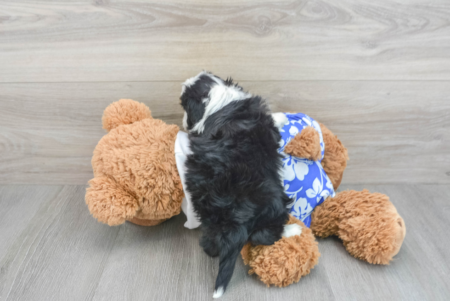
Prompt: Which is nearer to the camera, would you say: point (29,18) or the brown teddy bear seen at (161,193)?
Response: The brown teddy bear seen at (161,193)

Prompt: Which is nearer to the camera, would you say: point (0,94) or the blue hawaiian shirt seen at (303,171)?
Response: The blue hawaiian shirt seen at (303,171)

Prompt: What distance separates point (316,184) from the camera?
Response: 19.9 in

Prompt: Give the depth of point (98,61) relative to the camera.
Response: 22.5 in

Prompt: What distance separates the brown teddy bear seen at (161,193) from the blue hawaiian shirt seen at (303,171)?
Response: 7.5 in

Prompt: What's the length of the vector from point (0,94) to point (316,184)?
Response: 20.4 in

